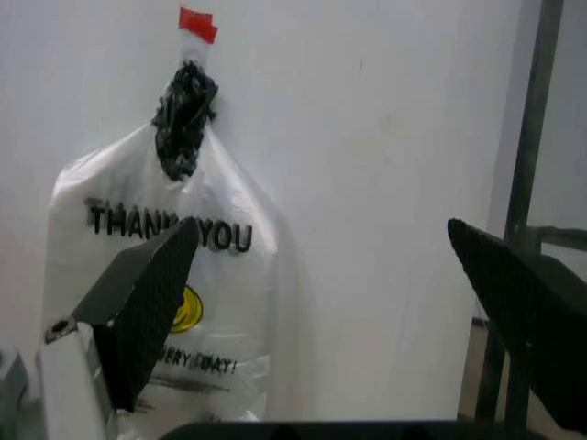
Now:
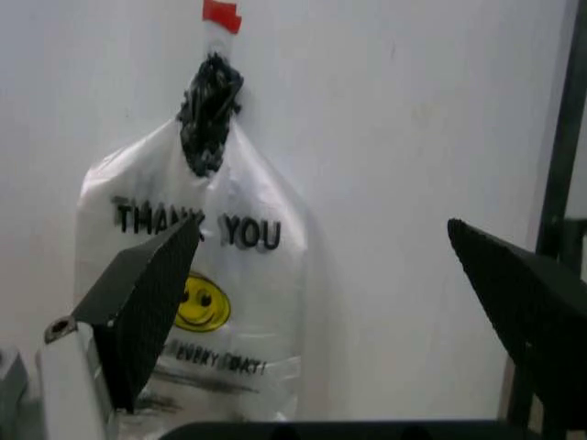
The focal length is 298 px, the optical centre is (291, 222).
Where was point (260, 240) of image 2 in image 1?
[232, 243]
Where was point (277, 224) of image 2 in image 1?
[249, 227]
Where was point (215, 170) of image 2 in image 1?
[189, 174]
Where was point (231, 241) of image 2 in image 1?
[204, 243]
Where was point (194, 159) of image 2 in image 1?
[169, 164]
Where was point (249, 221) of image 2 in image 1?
[222, 224]
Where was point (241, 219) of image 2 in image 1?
[214, 222]
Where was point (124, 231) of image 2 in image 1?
[97, 232]
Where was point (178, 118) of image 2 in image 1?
[153, 123]
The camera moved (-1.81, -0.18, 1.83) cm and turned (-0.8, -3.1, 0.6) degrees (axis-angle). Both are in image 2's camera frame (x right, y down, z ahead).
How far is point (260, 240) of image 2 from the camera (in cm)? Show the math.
Match in image 1: (232, 243)
Lens distortion: small
Without the rotation = (232, 243) rotated by (0.8, 3.1, -0.6) degrees = (249, 239)
Shift in x = 249 - 260 = -11 px
Pixels from centre = 249 - 291 = -42 px
Depth = (focal length * move right - pixels from centre * move ahead) / shift = (298 * (-1.81) - (-42) * 1.83) / (-11) = (-539.38 - (-76.86)) / (-11) = -462.52 / (-11) = 42.0 cm
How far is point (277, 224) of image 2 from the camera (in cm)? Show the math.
Match in image 1: (249, 227)
Lens distortion: small
Without the rotation = (249, 227) rotated by (0.8, 3.1, -0.6) degrees = (265, 223)
Shift in x = 265 - 277 = -12 px
Pixels from centre = 265 - 291 = -26 px
Depth = (focal length * move right - pixels from centre * move ahead) / shift = (298 * (-1.81) - (-26) * 1.83) / (-12) = (-539.38 - (-47.58)) / (-12) = -491.8 / (-12) = 41.0 cm
